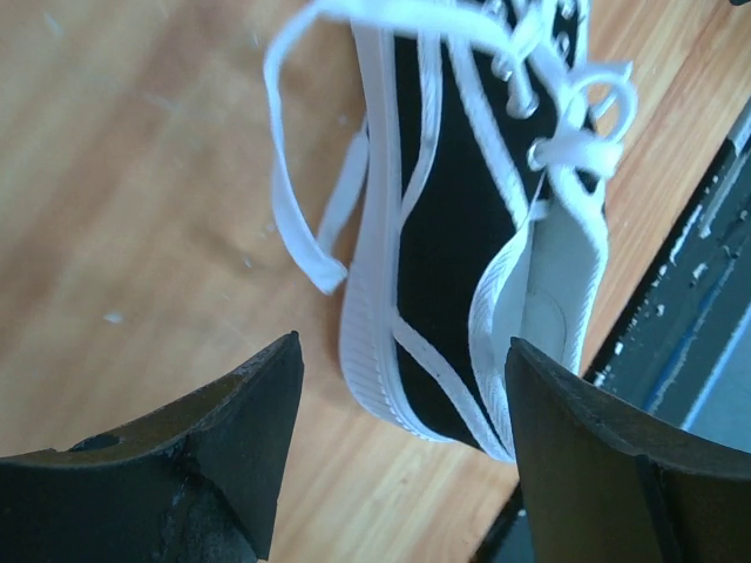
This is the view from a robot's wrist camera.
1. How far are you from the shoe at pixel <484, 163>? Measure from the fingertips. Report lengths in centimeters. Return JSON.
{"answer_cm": 6.1}
